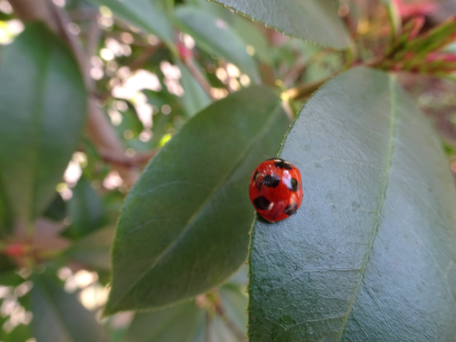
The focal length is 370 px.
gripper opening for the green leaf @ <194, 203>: 1.5 cm
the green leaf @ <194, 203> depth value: 4.6 cm
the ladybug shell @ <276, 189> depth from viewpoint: 3.7 cm
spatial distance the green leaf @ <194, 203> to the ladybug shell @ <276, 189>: 1.3 cm
